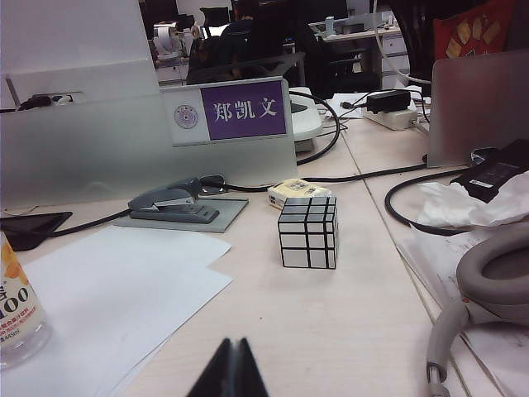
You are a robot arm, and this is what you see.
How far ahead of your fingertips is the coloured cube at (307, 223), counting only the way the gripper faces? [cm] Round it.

That'd be 25 cm.

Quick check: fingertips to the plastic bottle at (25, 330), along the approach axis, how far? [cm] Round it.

That'd be 16 cm.

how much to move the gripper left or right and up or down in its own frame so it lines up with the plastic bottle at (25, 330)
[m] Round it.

It's 0.21 m to the left and 0.19 m down in the gripper's frame.

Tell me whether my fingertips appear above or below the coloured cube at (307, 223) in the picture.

In the picture, the fingertips are below the coloured cube at (307, 223).

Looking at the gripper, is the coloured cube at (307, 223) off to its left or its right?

Right, no doubt.

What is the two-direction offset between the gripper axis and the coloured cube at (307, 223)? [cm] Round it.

The alignment correction needed for the coloured cube at (307, 223) in the gripper's own frame is 4 cm to the right and 14 cm down.

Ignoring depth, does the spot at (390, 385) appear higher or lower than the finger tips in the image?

The spot at (390, 385) is lower in the image.

